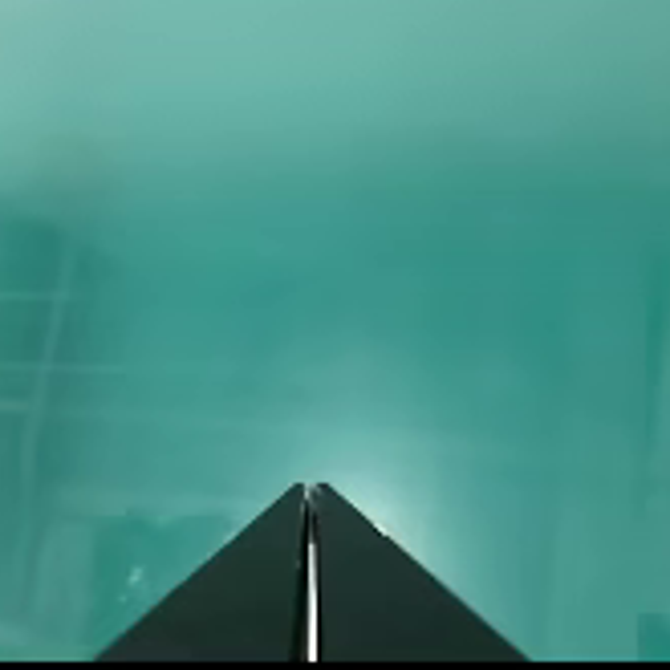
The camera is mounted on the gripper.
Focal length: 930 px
Find the depth of the surface at 395,229.
0.478 metres

Give me the range from the camera to the surface at 188,192.
0.531 metres

The surface at 667,209: less than 0.3 metres from camera? Yes or no?
no

